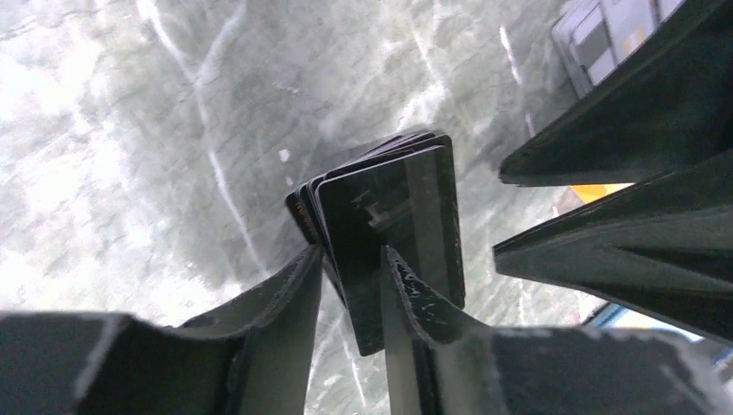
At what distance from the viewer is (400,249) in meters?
0.156

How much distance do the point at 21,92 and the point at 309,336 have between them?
0.344ft

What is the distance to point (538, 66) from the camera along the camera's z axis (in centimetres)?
16.2

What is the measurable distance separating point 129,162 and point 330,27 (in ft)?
0.259

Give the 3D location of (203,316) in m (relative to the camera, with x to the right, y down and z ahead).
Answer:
(-0.034, 0.022, 0.078)

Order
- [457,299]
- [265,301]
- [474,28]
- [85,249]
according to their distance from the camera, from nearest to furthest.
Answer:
[265,301] → [85,249] → [474,28] → [457,299]

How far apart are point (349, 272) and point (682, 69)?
0.130m

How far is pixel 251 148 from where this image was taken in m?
0.130

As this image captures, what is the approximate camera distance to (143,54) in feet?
0.358

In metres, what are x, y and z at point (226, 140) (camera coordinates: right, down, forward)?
(-0.047, -0.023, 0.126)

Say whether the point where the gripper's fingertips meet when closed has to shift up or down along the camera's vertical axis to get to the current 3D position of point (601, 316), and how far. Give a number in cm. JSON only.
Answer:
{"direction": "down", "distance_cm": 5.4}

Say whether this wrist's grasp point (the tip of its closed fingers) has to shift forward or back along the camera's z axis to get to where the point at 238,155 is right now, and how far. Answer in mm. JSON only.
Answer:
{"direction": "back", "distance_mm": 20}

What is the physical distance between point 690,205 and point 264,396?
10.2 cm

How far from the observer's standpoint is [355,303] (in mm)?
158

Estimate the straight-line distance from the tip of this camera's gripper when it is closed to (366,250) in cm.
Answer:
0.6

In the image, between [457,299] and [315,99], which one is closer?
[315,99]

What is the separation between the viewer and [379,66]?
13.6cm

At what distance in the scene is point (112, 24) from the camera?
104mm

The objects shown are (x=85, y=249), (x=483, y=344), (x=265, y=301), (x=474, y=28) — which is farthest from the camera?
(x=474, y=28)

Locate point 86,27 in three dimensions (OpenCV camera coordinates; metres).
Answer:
(-0.077, -0.051, 0.102)

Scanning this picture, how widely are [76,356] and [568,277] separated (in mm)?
133

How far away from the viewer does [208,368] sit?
0.047m

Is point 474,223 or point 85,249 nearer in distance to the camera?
point 85,249

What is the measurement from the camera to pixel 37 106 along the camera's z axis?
0.104 m

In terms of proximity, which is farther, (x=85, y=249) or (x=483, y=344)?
(x=85, y=249)

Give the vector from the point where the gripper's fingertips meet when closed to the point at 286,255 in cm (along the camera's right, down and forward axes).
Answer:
(-2.6, 0.1, 0.0)

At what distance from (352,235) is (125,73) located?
9.0 centimetres
